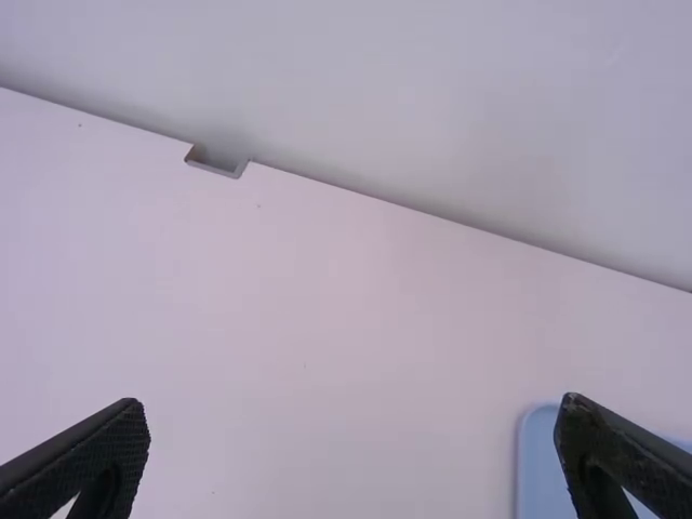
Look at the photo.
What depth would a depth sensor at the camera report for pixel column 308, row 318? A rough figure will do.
38 cm
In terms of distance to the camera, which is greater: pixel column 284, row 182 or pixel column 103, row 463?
pixel column 284, row 182
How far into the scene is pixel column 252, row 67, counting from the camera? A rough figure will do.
40 cm
